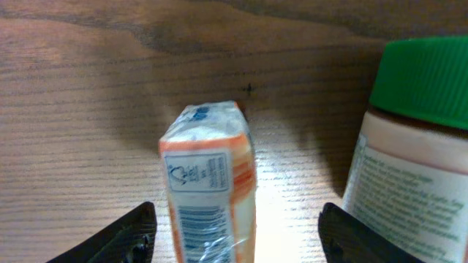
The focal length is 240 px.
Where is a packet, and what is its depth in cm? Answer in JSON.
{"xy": [205, 145], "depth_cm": 6.8}
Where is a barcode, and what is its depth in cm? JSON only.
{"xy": [207, 237], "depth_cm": 7.5}
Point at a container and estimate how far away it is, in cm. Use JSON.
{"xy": [406, 192], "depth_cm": 6.9}
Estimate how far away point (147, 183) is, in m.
0.122
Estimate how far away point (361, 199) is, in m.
0.084
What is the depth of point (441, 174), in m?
0.062
